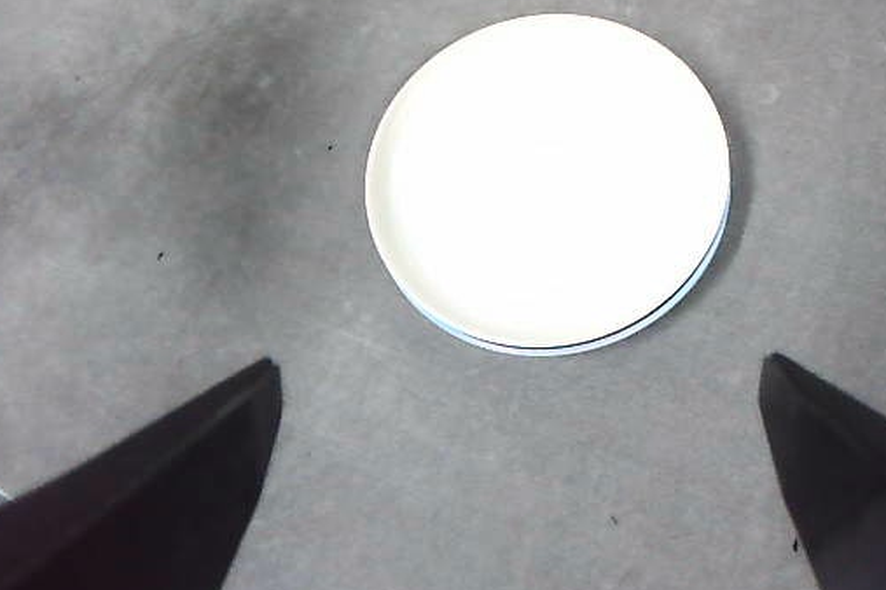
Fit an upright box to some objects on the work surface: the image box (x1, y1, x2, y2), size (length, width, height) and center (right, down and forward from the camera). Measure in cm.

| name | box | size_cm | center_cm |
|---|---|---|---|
| white round plate | [365, 14, 730, 354] | [20.9, 20.2, 2.5] | [5.8, -6.9, 44.7] |

